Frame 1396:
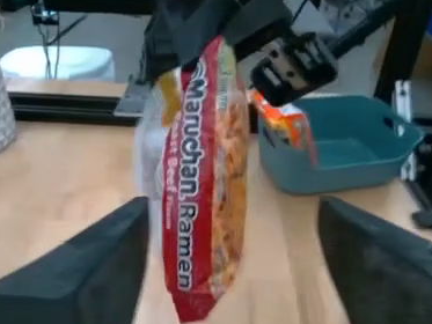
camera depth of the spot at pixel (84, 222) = 44 centimetres
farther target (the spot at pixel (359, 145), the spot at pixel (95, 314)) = the spot at pixel (359, 145)
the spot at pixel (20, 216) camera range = 44 centimetres
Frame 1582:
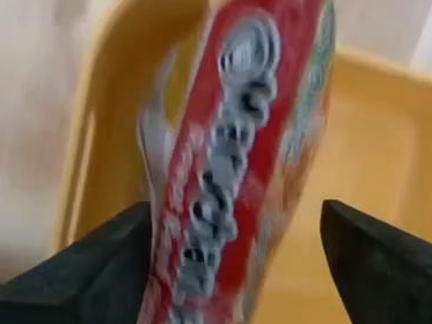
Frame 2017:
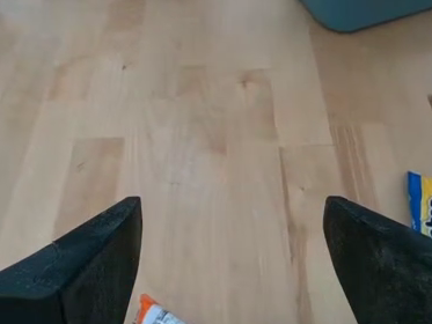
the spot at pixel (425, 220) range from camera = 26 centimetres
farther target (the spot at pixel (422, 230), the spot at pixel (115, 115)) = the spot at pixel (115, 115)
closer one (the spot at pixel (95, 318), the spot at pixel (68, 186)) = the spot at pixel (95, 318)
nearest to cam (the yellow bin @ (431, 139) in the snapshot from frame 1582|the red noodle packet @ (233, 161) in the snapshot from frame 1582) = the red noodle packet
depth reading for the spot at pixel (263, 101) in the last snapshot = 36 centimetres
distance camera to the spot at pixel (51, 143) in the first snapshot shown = 58 centimetres
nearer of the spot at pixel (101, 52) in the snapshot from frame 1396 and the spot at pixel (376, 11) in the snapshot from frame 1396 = the spot at pixel (376, 11) in the snapshot from frame 1396
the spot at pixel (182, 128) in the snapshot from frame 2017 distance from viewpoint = 35 centimetres
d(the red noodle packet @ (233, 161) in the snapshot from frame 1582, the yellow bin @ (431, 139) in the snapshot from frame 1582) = 18 centimetres
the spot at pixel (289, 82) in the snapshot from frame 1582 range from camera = 7 centimetres
